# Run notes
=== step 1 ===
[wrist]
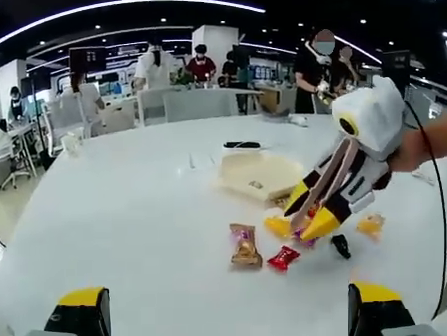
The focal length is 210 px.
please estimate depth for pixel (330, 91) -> Depth: 150.4 cm.
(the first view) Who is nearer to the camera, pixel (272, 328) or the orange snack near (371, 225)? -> Pixel (272, 328) is closest.
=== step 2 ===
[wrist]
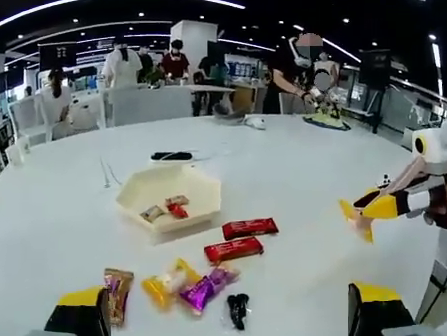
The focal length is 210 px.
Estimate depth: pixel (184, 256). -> That's 29.6 cm.
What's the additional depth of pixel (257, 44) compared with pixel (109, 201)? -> It's 503.9 cm deeper.
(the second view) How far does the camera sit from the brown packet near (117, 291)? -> Maybe 20.5 cm.
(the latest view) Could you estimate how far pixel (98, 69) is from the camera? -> It's about 494.1 cm away.
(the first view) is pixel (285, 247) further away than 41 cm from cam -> no
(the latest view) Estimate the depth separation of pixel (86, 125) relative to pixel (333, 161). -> Close to 139.5 cm.
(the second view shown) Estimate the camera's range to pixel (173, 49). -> The depth is 365.6 cm.
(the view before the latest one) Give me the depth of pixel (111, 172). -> The camera is 53.8 cm from pixel (111, 172).
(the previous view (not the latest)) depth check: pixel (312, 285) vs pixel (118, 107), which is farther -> pixel (118, 107)
